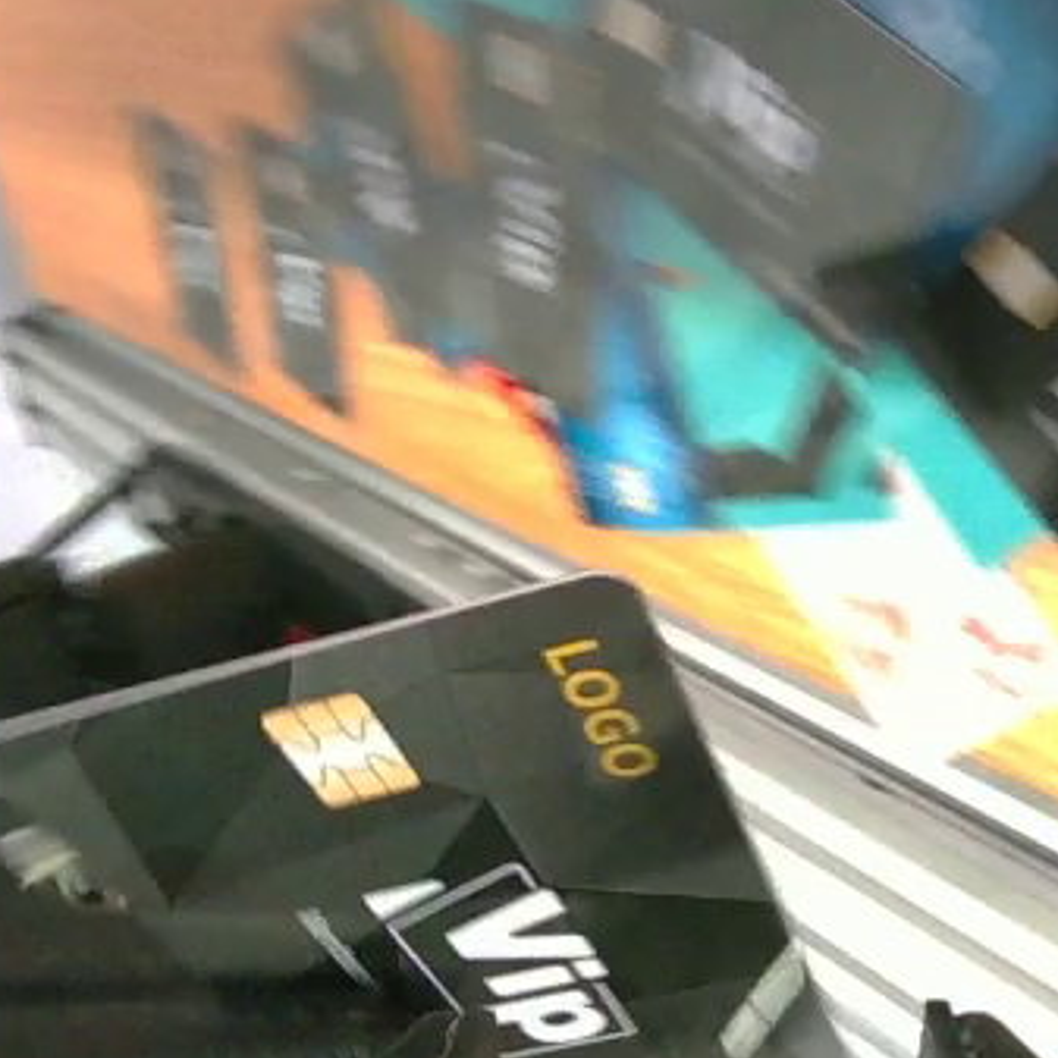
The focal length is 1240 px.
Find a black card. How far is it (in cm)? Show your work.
Position in the image: (177, 158)
Endpoints: (165, 117), (224, 358)
Size in the image = sqrt((224 - 165)^2 + (358 - 117)^2) = 248 px
Actual size ≈ 8.3 cm
Depth = focal length * actual size / size in the image = 1240 * 8.3 / 248 = 41.5 cm
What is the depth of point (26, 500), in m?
0.718
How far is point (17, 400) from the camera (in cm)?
69.2
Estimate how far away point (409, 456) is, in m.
0.376
